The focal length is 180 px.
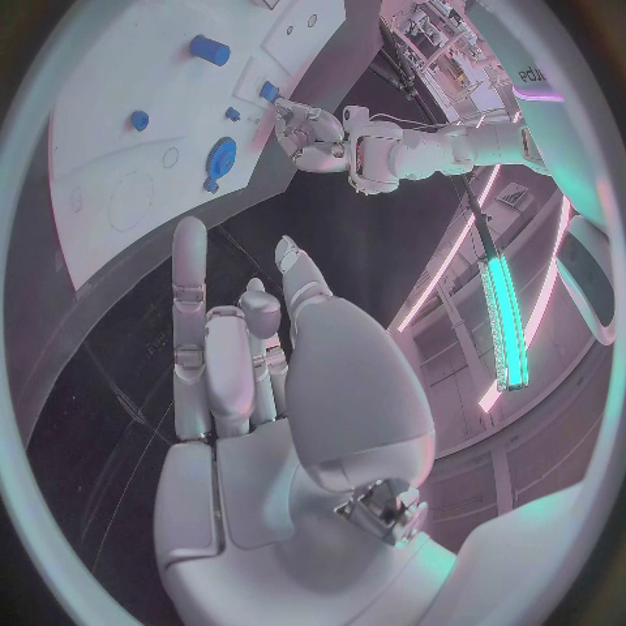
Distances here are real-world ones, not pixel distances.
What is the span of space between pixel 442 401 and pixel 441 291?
139.2 centimetres

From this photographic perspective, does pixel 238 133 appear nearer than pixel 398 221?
Yes

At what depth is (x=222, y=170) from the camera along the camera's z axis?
0.775 feet

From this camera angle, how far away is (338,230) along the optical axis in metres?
1.051

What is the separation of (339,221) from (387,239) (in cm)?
35.4

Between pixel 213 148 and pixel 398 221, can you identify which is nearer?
pixel 213 148

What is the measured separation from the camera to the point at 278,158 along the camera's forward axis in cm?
47.0

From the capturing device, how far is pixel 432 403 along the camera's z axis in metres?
1.973

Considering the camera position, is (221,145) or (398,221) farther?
(398,221)

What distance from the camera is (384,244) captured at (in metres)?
1.092

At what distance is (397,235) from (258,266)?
94.1cm

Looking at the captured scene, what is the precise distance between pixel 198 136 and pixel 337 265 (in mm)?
1036

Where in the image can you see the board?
[118,145]

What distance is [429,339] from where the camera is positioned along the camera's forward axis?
2434 mm

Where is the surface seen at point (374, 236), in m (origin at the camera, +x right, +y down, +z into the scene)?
(0.455, -0.403, 1.075)

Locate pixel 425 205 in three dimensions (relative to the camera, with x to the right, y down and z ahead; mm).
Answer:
(854, -614, 999)

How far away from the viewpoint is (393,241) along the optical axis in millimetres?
1084

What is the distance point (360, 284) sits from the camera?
3.924ft
